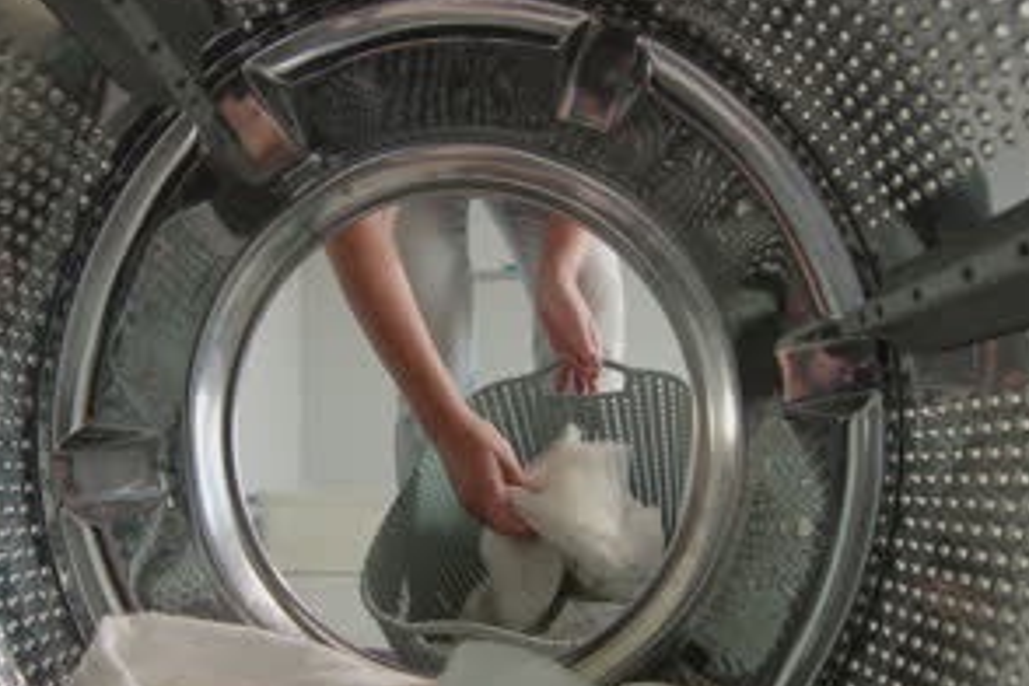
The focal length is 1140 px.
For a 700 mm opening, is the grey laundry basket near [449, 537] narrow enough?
Yes.

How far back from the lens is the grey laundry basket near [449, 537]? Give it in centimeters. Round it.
148 cm, roughly.

